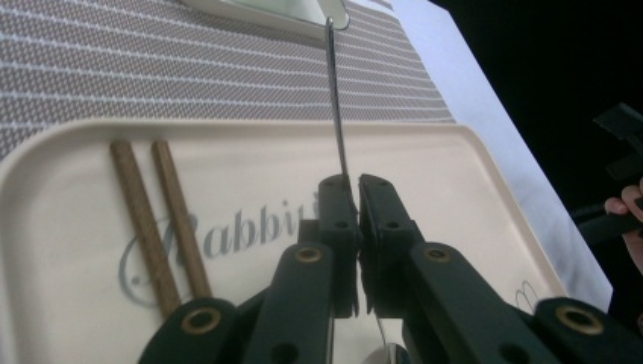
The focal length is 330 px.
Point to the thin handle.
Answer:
[335, 97]

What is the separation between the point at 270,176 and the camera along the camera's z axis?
16.8 centimetres

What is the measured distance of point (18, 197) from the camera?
98 millimetres

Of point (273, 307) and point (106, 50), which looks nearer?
point (273, 307)

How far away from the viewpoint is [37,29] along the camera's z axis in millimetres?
130

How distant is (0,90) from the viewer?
114mm

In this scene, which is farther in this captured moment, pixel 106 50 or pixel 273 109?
pixel 273 109

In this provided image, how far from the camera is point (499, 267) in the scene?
282 millimetres

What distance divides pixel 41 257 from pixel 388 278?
10.3cm

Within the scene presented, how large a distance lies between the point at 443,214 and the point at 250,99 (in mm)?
171

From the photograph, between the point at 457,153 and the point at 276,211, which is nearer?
the point at 276,211

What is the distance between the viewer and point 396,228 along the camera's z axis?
8.1 cm

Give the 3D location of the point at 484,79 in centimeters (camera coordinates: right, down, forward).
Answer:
(25.6, -16.2, 51.6)

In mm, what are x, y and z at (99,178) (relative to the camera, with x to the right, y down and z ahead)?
(-80, -1, 118)

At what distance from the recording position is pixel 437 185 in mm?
274

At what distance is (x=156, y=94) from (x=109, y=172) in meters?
0.048

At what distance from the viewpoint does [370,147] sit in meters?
0.235

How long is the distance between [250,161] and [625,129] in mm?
348
